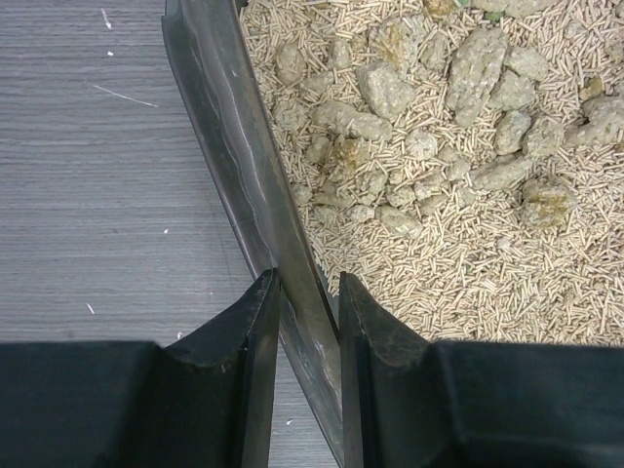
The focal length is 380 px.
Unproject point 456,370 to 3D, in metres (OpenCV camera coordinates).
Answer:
(0.013, 0.012, 0.035)

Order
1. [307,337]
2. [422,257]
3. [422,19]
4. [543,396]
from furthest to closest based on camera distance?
[422,257] > [422,19] > [307,337] > [543,396]

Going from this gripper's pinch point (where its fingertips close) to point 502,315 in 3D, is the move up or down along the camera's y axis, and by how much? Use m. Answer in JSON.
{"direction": "down", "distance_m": 0.029}

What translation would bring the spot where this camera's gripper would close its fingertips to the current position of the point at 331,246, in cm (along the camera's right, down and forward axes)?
(1.3, -1.1, 6.5)

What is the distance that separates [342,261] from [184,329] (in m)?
0.106

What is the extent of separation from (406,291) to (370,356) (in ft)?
0.511

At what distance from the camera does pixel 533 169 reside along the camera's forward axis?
203 millimetres

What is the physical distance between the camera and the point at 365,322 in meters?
0.092

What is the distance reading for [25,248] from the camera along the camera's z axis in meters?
0.225

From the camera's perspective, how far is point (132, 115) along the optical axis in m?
0.212

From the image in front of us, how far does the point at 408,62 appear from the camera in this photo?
0.607 ft

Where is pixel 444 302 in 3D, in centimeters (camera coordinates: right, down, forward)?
(7.6, 3.8, 21.8)

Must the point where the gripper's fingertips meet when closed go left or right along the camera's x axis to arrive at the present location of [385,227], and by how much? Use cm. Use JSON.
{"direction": "right", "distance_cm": 4.2}

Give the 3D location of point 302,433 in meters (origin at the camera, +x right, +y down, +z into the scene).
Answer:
(-0.006, 0.128, 0.246)

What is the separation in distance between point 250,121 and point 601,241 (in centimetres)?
20.8

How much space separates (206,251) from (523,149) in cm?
18.3

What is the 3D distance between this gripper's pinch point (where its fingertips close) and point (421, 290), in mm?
95

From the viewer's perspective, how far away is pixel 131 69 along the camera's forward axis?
208 mm

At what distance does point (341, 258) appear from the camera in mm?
216

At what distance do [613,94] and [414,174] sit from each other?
10.9 centimetres

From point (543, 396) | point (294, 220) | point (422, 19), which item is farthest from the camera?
point (422, 19)

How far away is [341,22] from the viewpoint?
0.600ft

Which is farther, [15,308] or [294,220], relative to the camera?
[15,308]

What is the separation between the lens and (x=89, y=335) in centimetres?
23.4

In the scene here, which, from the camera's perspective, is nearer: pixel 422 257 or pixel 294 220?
pixel 294 220

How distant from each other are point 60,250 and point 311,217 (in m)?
0.151

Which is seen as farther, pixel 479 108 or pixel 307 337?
pixel 479 108
